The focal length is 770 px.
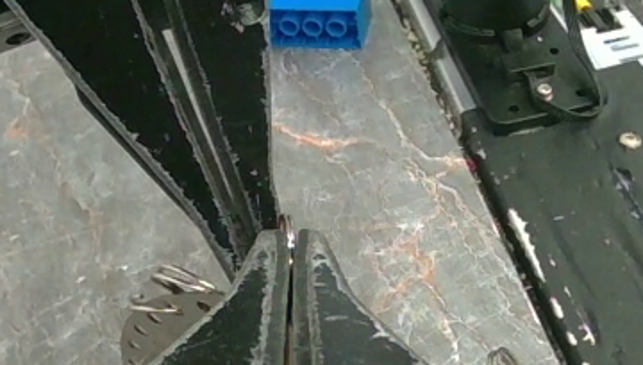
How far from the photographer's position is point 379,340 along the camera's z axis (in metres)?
0.094

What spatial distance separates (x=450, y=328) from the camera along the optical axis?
0.362m

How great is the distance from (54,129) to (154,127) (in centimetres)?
37.9

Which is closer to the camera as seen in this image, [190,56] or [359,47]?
[190,56]

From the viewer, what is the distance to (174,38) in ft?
0.446

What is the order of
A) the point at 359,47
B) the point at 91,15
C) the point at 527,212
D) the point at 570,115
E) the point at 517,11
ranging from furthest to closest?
the point at 359,47
the point at 517,11
the point at 570,115
the point at 527,212
the point at 91,15

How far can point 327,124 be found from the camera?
464 mm

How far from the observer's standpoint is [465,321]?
363 millimetres

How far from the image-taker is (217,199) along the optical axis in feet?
0.509

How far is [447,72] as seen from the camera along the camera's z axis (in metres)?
0.479

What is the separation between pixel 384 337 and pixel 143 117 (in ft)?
0.224

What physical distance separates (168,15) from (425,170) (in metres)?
0.307

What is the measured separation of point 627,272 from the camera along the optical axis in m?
0.367

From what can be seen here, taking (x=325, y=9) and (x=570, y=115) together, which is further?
(x=325, y=9)

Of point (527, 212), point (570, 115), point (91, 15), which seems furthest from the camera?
point (570, 115)

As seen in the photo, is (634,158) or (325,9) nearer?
(634,158)

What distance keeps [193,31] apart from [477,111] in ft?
1.111

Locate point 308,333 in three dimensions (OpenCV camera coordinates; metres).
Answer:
(-0.002, 0.018, 0.096)

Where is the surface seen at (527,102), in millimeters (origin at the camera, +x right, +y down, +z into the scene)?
(117, -45, 440)

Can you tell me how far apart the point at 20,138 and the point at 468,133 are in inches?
11.14

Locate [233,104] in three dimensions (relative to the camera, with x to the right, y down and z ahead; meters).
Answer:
(-0.017, -0.015, 0.146)

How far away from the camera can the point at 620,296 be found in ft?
1.182

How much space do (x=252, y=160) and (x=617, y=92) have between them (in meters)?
0.347
